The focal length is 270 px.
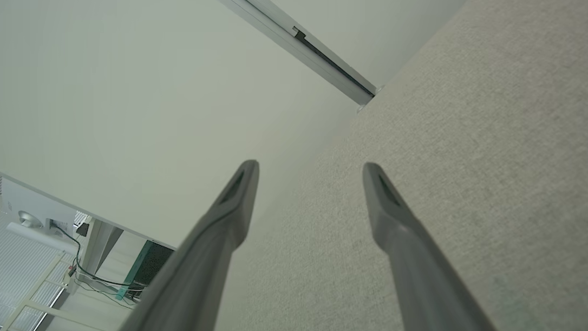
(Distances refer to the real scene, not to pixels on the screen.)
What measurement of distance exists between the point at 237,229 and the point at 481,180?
0.552 feet

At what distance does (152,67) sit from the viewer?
71.3 centimetres

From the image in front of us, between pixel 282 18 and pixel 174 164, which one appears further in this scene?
pixel 174 164

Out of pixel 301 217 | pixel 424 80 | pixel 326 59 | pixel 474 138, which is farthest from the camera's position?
pixel 326 59

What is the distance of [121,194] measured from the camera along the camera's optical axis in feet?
3.377

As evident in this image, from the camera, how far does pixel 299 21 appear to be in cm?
59.7

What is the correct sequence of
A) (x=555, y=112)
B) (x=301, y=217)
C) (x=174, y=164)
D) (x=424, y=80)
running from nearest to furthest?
(x=555, y=112)
(x=424, y=80)
(x=301, y=217)
(x=174, y=164)

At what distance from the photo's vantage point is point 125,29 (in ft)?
2.166

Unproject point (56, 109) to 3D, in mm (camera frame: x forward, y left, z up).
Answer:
(835, 731, 173)

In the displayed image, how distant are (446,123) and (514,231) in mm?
113

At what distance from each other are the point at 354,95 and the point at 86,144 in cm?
88.1

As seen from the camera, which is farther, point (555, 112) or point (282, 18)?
point (282, 18)

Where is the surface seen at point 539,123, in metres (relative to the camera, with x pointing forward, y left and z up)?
(0.153, -0.157, 0.026)

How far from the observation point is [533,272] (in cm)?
12.4

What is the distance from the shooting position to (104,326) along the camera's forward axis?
2841 millimetres

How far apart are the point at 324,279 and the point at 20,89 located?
3.503 ft

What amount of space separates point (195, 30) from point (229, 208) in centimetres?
68.5

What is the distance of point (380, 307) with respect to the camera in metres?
0.192

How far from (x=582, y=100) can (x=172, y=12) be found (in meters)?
0.740

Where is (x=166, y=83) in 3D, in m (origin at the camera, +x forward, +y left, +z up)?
(0.735, 0.346, 0.223)

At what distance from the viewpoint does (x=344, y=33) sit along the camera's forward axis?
23.68 inches

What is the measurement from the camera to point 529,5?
20.8 centimetres

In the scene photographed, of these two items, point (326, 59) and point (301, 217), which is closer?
point (301, 217)
